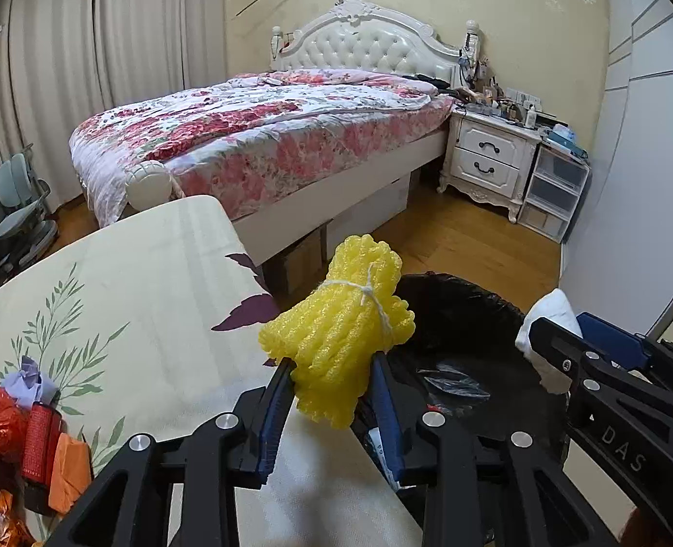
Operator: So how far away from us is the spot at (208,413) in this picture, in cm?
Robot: 13.8 centimetres
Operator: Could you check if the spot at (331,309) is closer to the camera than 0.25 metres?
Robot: yes
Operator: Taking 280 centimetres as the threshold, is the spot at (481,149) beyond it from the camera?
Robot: no
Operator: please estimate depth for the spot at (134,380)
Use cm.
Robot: 14.6 centimetres
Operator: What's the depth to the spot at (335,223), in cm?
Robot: 115.1 centimetres
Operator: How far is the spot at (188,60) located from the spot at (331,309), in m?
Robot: 3.276 metres
